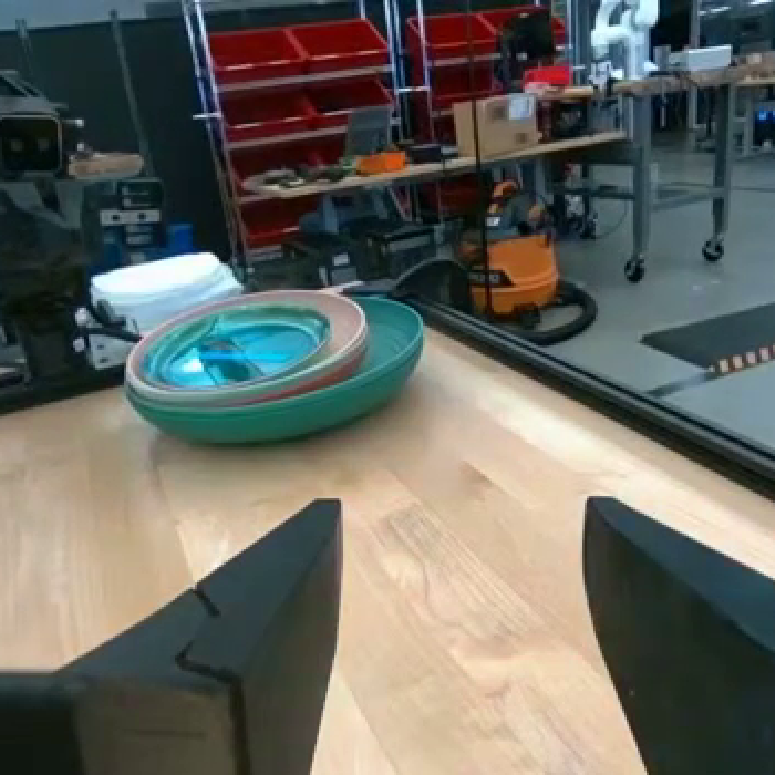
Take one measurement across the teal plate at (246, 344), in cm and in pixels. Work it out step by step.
Actual span ~ 14.9 cm
Edges: (147, 360), (328, 334)
Span in the image = sqrt((328 - 147)**2 + (360 - 334)**2) = 183 px
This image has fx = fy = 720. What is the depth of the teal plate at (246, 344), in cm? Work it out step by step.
Distance = focal length * actual span / span in the image = 720 * 14.9 / 183 = 58.6 cm
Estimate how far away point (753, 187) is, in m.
5.363
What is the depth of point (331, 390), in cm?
50.2
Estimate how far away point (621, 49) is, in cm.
338.9
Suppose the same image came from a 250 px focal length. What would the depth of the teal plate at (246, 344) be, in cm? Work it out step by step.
Distance = focal length * actual span / span in the image = 250 * 14.9 / 183 = 20.4 cm
